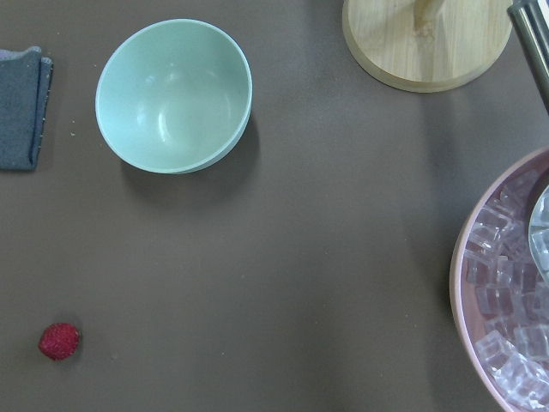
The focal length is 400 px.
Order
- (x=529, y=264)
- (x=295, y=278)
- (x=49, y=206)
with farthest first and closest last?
(x=49, y=206)
(x=295, y=278)
(x=529, y=264)

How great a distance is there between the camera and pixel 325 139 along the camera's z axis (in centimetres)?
36.2

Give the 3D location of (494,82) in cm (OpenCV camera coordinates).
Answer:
(19.4, -10.8, 35.2)

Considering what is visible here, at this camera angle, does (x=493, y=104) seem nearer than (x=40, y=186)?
Yes

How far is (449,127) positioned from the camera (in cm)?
35.0

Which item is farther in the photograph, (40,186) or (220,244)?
(40,186)

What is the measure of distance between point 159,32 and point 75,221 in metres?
0.19

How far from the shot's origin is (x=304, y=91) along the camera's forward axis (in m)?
0.37

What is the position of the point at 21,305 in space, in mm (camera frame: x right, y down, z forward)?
(-240, 95, 374)

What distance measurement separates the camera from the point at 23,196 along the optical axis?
392 mm

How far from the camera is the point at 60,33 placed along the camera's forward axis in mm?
417

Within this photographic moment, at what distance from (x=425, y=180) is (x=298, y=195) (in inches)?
4.34

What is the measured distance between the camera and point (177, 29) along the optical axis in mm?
343

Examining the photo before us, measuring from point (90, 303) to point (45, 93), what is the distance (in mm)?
216

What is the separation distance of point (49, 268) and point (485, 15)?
0.46 metres

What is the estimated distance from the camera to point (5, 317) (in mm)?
374

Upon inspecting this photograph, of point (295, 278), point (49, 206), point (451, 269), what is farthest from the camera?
point (49, 206)

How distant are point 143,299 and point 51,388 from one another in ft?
0.38

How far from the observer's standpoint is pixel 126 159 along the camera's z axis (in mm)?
321

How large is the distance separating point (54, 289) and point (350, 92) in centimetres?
33.3

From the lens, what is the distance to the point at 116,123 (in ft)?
1.13

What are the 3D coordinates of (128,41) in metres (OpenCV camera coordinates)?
(-0.126, -0.140, 0.339)
